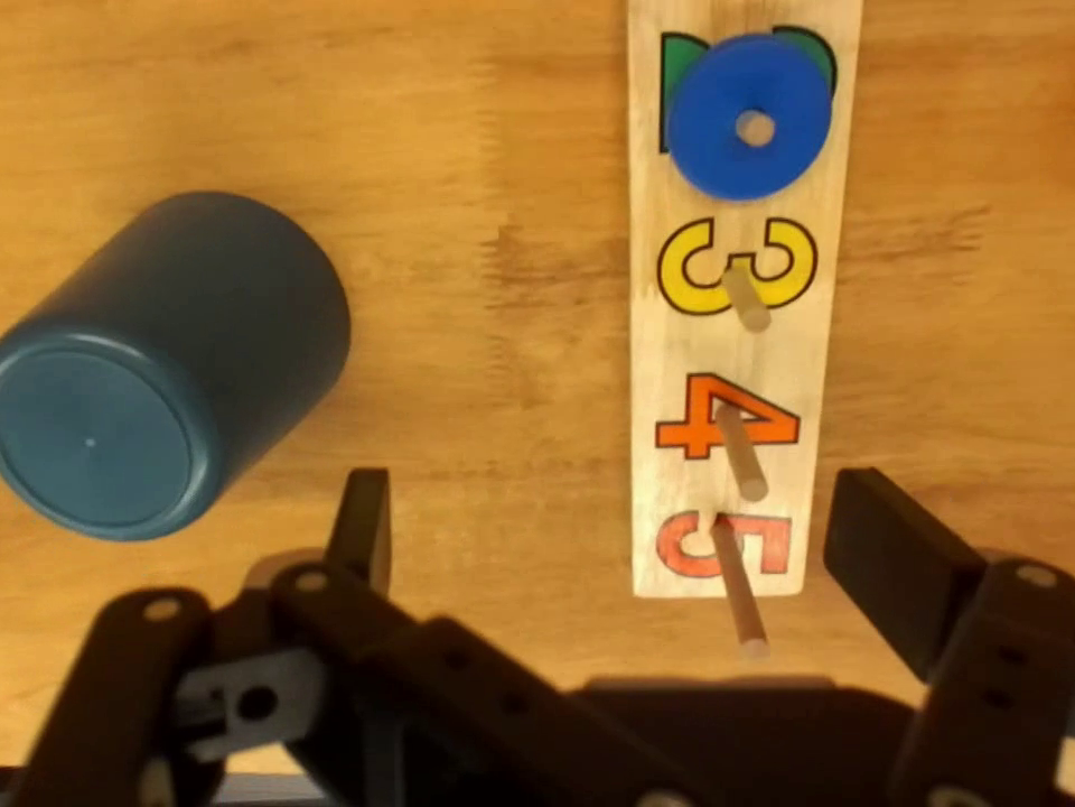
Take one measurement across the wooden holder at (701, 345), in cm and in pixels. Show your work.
True size ~ 5.5 cm
Edges: (629, 329), (830, 329)
Apparent size = 830 - 629 = 201 px
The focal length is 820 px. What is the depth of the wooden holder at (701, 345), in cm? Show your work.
Depth = focal length * true size / apparent size = 820 * 5.5 / 201 = 22.4 cm
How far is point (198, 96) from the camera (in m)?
0.225
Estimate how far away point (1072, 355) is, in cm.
23.0
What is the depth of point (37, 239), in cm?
24.8
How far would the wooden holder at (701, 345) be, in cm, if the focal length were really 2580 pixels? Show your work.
Depth = focal length * true size / apparent size = 2580 * 5.5 / 201 = 70.6 cm
